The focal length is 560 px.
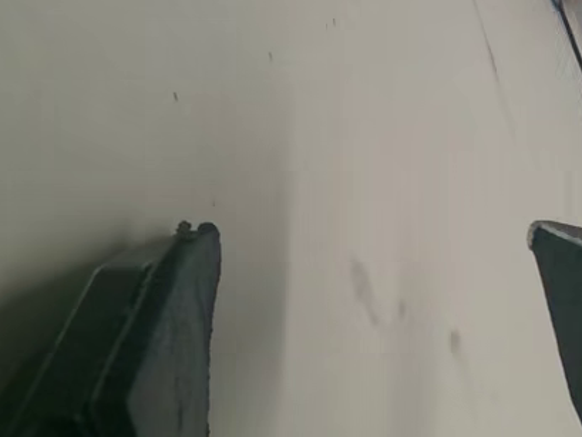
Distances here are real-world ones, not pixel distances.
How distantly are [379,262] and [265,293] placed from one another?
57mm

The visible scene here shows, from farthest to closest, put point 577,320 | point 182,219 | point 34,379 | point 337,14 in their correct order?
1. point 337,14
2. point 182,219
3. point 577,320
4. point 34,379

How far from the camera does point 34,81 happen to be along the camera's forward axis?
0.291ft

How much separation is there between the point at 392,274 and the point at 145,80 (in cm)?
9.6

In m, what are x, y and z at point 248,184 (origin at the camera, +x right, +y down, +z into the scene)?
(-0.009, -0.007, 0.125)

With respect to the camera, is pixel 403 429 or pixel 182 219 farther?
pixel 403 429

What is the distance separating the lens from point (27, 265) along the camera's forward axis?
0.079 meters

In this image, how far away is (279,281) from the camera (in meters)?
0.125

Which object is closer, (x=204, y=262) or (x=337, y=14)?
(x=204, y=262)

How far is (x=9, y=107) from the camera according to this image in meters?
0.084

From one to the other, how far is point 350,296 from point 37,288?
0.283 feet

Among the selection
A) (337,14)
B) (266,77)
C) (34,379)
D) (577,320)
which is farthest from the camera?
(337,14)

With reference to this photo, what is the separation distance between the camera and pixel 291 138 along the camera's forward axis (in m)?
0.144

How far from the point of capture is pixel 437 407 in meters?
0.169

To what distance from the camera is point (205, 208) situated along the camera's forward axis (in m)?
0.111

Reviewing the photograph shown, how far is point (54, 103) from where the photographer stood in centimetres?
9.0

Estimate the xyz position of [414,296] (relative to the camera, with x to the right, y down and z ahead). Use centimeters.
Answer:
(4.0, 2.5, 17.9)

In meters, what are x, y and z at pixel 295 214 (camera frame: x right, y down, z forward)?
(0.001, -0.001, 0.137)

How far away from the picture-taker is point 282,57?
0.150 meters

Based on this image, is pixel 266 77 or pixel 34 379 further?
pixel 266 77

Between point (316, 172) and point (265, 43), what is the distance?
0.116ft

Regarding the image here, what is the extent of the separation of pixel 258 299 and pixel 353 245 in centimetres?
4.8

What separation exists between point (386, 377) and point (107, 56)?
10.5cm
